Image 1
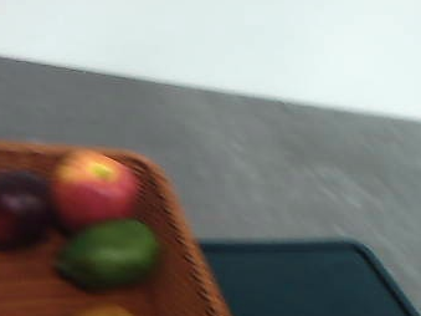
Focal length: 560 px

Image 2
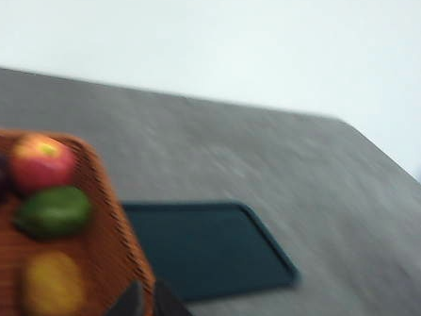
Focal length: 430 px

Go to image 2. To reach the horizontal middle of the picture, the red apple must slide right.
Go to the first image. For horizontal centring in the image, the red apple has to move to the right.
